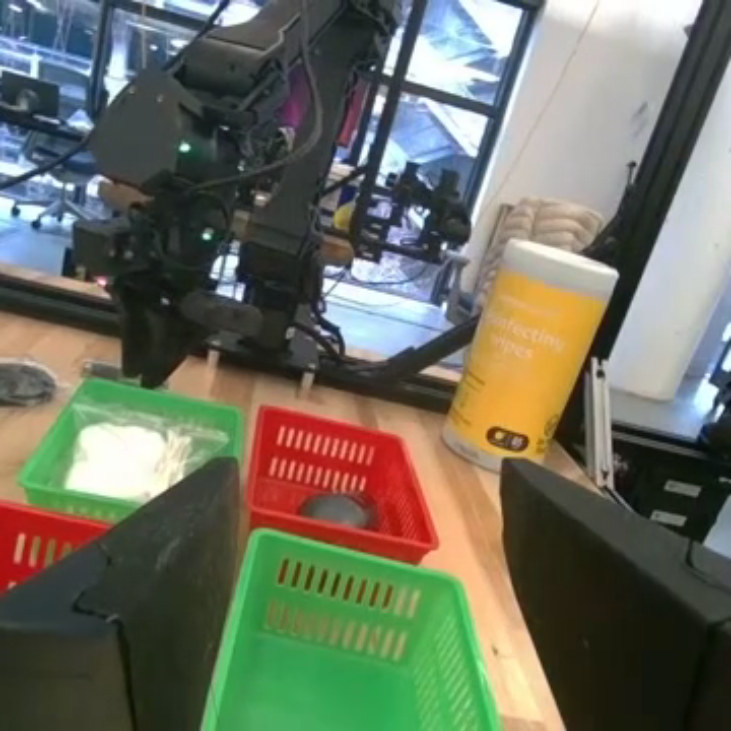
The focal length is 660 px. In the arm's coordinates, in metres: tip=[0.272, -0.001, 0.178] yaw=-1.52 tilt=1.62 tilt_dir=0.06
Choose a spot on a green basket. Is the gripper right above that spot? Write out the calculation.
Green basket: pixel (350, 656)
Spot straight below the gripper: below the picture
Offset right in the picture ≈ 0.054 m
Offset up in the picture ≈ 0.192 m
Picture right, in the arm's axes = (cos(yaw), sin(yaw)) = (cos(-1.52), sin(-1.52)) = (0.051, -0.999)
Picture up, in the arm's axes = (-sin(yaw), cos(yaw)) = (0.999, 0.051)
Move = offset right × picture right + offset up × picture up = 0.054 × (0.051, -0.999) + 0.192 × (0.999, 0.051) = (0.195, -0.044) m
Goal = tip + move = (0.272, -0.001) + (0.195, -0.044) = (0.467, -0.045) m
Length of the move = √(0.195² + (-0.044)²) = 0.200 m
Lined up (within 0.02 m)? 0.200 ≥ 0.02, so no
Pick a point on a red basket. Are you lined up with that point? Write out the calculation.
Red basket: pixel (319, 455)
Spot straight below the gripper: below the picture
Offset right in the picture ≈ 0.028 m
Offset up in the picture ≈ 0.369 m
Picture right, in the arm's axes = (cos(yaw), sin(yaw)) = (cos(-1.52), sin(-1.52)) = (0.051, -0.999)
Picture up, in the arm's axes = (-sin(yaw), cos(yaw)) = (0.999, 0.051)
Move = offset right × picture right + offset up × picture up = 0.028 × (0.051, -0.999) + 0.369 × (0.999, 0.051) = (0.370, -0.009) m
Goal = tip + move = (0.272, -0.001) + (0.370, -0.009) = (0.642, -0.010) m
Length of the move = √(0.370² + (-0.009)²) = 0.370 m
Lined up (within 0.02 m)? 0.370 ≥ 0.02, so no
